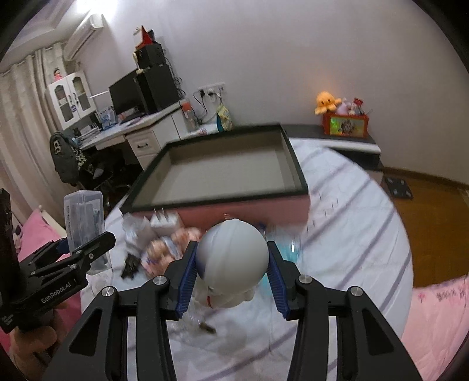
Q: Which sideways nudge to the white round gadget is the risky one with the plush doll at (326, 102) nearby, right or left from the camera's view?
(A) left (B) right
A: B
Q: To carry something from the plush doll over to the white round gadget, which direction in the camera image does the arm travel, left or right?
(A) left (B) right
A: A
